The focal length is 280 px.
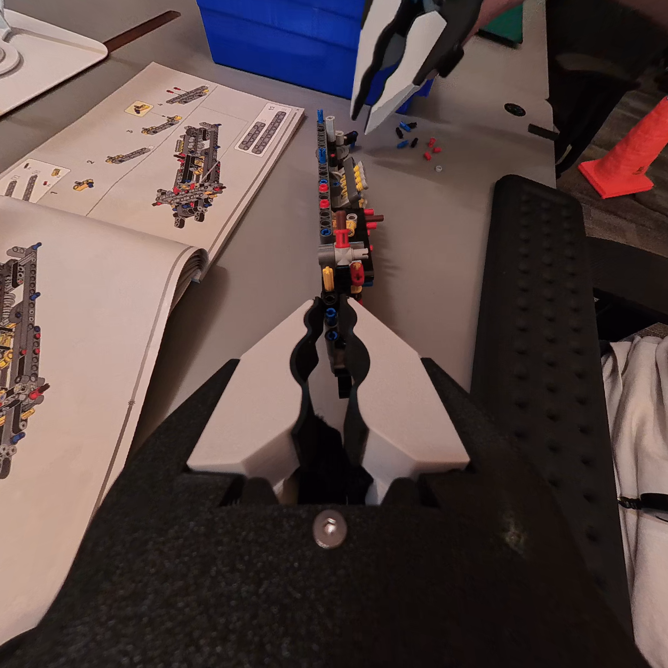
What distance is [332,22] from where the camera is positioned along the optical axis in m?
0.312

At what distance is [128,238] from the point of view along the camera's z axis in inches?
8.02

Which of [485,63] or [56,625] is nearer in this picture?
[56,625]

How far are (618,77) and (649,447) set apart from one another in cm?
91.9

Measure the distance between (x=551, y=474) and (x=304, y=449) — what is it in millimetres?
191

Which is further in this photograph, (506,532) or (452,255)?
(452,255)

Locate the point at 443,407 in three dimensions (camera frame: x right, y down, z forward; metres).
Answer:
(0.031, 0.021, 0.079)

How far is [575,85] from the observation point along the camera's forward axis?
28.99 inches

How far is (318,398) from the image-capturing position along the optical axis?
198 millimetres

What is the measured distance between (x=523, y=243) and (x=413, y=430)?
0.285m

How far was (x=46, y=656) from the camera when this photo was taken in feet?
0.129

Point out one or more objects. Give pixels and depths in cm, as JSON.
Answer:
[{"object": "long lego assembly", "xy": [340, 224], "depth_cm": 16.4}, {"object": "open instruction booklet", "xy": [151, 162], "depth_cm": 27.0}, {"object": "orange cone", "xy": [629, 155], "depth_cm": 153.1}, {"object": "black armrest", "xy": [535, 325], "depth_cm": 23.0}, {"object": "blue bin", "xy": [289, 47], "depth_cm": 33.9}]

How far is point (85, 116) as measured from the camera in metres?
0.284

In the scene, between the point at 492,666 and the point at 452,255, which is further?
the point at 452,255

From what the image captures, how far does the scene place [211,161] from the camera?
0.932 ft

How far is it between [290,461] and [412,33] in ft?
1.070

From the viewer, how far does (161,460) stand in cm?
6.5

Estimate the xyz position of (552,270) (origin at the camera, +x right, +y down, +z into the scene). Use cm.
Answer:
(20.5, -6.0, 26.2)
